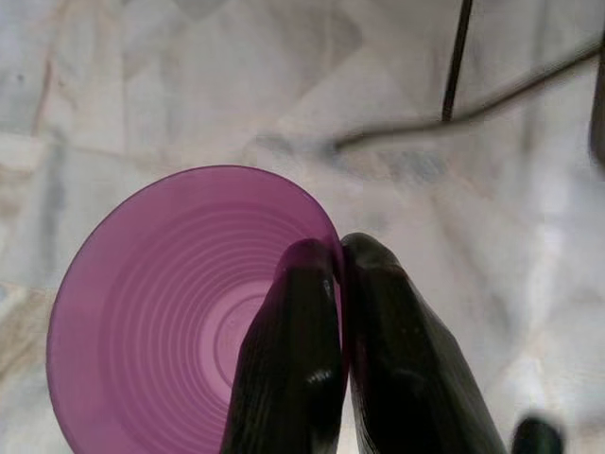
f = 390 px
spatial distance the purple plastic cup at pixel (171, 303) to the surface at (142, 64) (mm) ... 898
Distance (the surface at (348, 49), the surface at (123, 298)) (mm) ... 858
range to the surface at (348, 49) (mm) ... 856
